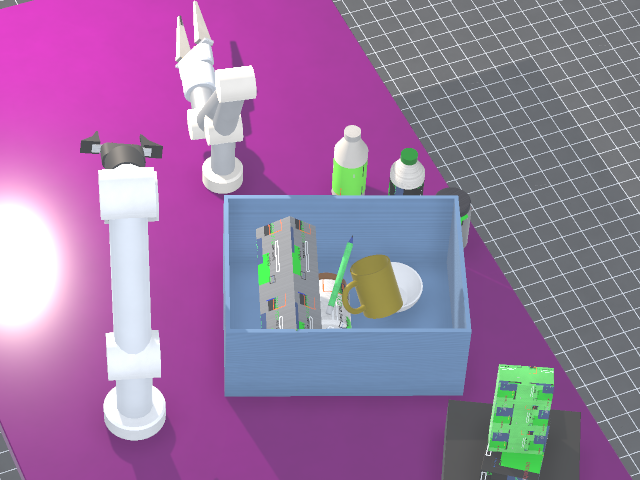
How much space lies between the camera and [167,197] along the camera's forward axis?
4442 millimetres

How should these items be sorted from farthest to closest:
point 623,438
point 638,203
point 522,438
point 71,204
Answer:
point 638,203
point 623,438
point 71,204
point 522,438

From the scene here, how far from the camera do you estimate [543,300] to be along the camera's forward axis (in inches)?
204.03

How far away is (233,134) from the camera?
435.2 cm

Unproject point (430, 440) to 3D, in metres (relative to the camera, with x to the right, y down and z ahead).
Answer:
(0.183, 0.332, 4.109)

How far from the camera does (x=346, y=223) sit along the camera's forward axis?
4277 mm

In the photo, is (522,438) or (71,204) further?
(71,204)

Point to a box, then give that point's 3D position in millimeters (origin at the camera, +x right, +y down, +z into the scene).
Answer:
(521, 409), at (314, 264, 3867)

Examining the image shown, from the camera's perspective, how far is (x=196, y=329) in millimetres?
4245

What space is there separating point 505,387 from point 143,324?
58.1 cm

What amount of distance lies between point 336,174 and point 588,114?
4.209 feet

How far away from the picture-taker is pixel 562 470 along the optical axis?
13.048ft

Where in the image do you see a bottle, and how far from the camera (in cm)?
(350, 163), 436.8 cm

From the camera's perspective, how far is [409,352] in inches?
160.67

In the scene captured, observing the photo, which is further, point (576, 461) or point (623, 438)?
point (623, 438)

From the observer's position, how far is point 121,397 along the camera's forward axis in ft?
13.254

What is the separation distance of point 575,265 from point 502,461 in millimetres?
1365

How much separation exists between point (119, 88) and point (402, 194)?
1.990 feet

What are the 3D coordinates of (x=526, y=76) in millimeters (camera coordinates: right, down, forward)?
(467, -370, 5616)
